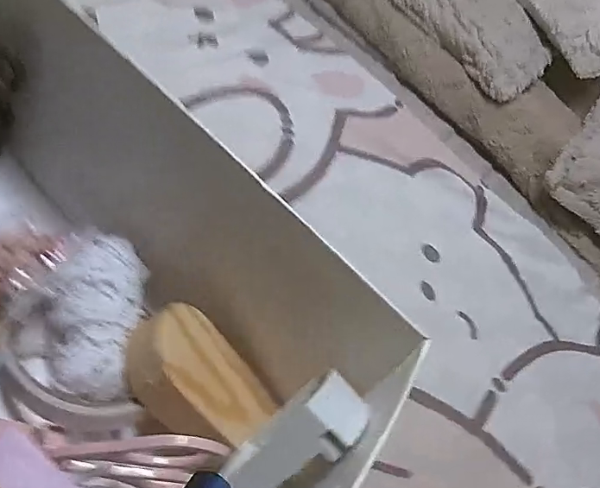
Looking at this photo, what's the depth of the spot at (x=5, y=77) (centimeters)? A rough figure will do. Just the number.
24
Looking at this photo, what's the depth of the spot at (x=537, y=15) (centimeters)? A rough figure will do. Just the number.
69
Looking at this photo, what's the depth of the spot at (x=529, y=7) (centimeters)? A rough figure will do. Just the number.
69
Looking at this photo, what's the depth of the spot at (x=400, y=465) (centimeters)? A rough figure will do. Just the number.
30
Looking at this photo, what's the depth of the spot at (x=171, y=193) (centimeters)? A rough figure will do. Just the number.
23
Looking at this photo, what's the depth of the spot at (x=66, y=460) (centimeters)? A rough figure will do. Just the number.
18
